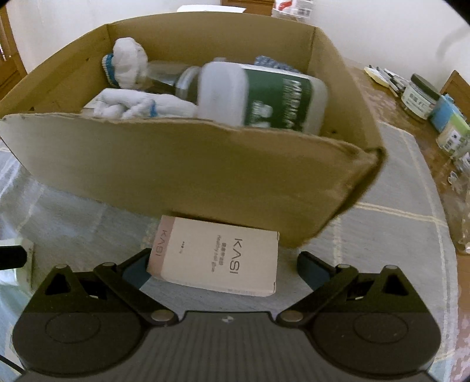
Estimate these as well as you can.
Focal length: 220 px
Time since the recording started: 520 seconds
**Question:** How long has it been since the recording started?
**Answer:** It has been 520 seconds since the recording started.

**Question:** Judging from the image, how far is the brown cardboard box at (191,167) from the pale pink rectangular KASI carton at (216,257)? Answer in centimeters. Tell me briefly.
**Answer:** Close to 5.2 centimetres.

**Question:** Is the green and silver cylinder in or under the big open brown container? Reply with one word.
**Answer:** In

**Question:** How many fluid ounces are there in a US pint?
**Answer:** There are 16 US fluid ounces in a US pint.

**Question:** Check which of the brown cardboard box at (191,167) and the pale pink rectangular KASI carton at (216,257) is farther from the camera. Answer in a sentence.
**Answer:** The pale pink rectangular KASI carton, it's more distant.

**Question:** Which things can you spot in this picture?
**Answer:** open brown box, bottle or can, rolled cloth, small pale box, jars, table, black gripper

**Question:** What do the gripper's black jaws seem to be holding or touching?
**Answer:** a small pale pink box

